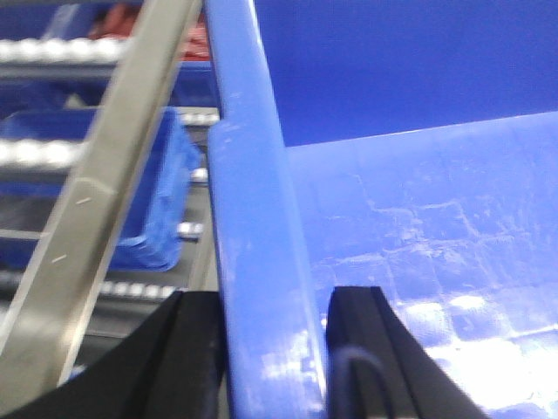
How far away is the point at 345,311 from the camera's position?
94 mm

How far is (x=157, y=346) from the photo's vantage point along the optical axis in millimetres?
83

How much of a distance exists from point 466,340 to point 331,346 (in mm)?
209

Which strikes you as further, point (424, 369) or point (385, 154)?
point (385, 154)

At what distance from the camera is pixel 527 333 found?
0.269 meters

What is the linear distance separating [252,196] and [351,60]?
16.6 centimetres

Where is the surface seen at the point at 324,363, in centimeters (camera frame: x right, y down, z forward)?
(1.2, 3.4, 8.6)

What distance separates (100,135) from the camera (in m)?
0.381

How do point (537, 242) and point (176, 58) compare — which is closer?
point (537, 242)

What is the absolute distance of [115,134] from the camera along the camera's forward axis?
400 millimetres

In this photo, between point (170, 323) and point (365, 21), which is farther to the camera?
point (365, 21)

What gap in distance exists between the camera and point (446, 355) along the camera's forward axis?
266 mm

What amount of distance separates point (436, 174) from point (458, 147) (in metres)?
0.029

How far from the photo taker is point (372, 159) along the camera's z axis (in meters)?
0.314

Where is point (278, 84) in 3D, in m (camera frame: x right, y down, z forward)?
(0.007, -0.065, 0.268)

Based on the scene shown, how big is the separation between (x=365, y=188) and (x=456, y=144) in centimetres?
7.9

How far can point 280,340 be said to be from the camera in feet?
0.287

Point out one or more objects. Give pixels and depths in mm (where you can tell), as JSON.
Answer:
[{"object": "blue bin", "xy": [261, 202], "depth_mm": 106}, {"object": "steel rail", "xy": [96, 192]}]
